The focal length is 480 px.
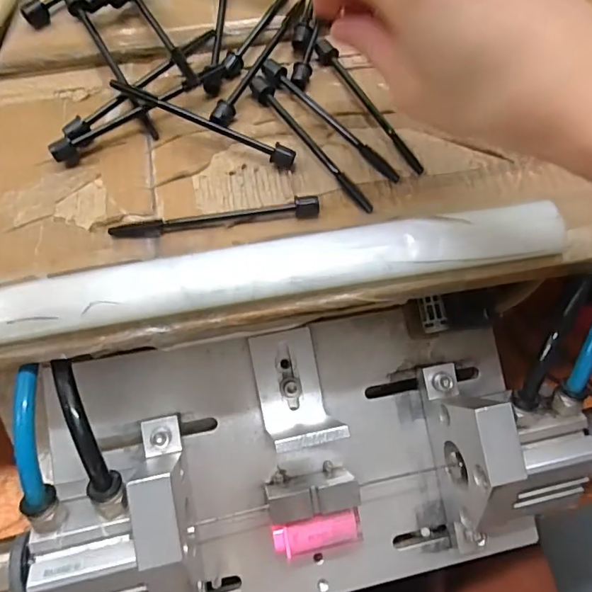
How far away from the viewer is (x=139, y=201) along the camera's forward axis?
0.789ft

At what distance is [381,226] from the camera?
0.221m

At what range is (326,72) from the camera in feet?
0.913

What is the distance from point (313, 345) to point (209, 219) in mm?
104

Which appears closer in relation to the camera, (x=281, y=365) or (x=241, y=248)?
(x=241, y=248)

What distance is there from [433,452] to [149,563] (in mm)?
174

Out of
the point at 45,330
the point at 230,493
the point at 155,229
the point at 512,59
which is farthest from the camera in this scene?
the point at 230,493

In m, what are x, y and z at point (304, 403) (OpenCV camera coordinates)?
(0.005, 0.064, 0.286)

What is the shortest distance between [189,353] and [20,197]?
0.121 meters

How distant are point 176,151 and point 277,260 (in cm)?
9.1

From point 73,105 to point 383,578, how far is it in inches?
12.70

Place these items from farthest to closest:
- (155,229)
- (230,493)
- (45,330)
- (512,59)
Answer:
1. (230,493)
2. (155,229)
3. (45,330)
4. (512,59)

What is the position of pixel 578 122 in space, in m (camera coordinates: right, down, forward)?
(0.090, -0.056, 0.154)

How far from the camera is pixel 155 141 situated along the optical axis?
10.08 inches

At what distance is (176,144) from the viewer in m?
0.256

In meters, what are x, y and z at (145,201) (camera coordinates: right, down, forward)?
(-0.075, -0.047, 0.241)

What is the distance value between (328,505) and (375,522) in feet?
0.164

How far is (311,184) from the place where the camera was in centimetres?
24.7

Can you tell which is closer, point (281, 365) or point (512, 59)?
point (512, 59)

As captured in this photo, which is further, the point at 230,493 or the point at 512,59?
the point at 230,493

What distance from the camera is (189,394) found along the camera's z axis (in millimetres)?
286

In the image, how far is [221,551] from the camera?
276mm

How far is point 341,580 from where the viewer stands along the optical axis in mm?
281
